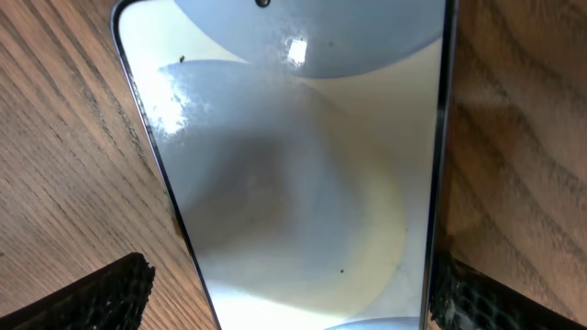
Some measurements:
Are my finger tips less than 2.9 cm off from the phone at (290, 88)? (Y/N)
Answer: N
